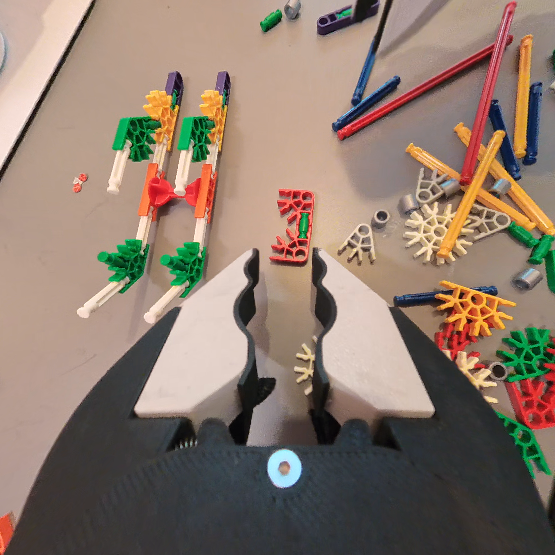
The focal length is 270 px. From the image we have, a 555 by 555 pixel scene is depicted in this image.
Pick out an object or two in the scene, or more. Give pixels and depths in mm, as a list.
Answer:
- bench (278, 97): 196 mm
- purple link (334, 20): 200 mm
- short green rod (303, 224): 168 mm
- grey spacer (292, 8): 199 mm

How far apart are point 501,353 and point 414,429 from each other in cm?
12.3

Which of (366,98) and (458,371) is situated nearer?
(458,371)

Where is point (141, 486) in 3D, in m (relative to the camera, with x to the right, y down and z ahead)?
(-0.023, 0.036, 0.047)

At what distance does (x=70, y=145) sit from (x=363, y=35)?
0.761 feet

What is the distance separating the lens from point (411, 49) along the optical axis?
18.9 cm

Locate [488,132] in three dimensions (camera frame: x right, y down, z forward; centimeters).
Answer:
(13.6, -9.2, 17.0)

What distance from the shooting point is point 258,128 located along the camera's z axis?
0.635 ft

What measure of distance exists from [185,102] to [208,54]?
4.4cm

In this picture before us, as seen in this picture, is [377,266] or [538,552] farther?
[377,266]

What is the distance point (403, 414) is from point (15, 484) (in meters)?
0.23

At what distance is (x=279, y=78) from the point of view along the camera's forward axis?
0.20 meters

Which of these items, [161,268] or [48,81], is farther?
[48,81]

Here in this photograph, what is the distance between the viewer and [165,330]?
85 millimetres

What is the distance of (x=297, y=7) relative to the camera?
0.20 metres

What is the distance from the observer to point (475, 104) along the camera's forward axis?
0.573ft

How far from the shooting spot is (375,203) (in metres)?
0.17

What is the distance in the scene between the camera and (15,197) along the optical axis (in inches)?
8.25
